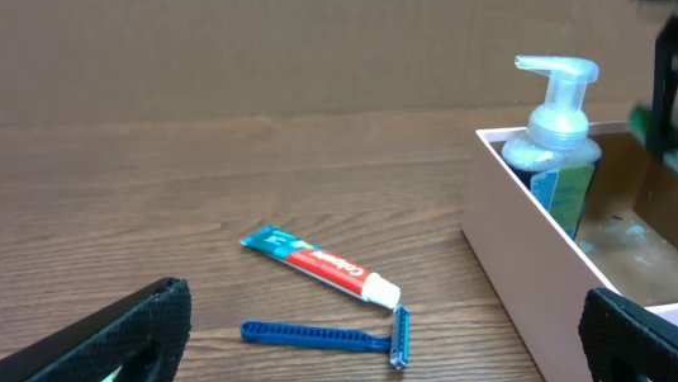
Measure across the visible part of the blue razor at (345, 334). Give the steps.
Actual span ≈ 11.2 cm
Edge pixels: (241, 331), (408, 337)
Apparent span = √((408 - 241)² + (337 - 331)²) = 167 px
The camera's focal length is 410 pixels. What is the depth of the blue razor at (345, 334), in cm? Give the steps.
Distance from the camera = focal length · actual span / apparent span = 410 · 11.2 / 167 = 27.5 cm
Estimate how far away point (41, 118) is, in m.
0.559
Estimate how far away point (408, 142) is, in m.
0.538
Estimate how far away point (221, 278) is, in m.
0.328
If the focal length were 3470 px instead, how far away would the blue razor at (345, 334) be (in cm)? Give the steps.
Distance from the camera = focal length · actual span / apparent span = 3470 · 11.2 / 167 = 232.7 cm
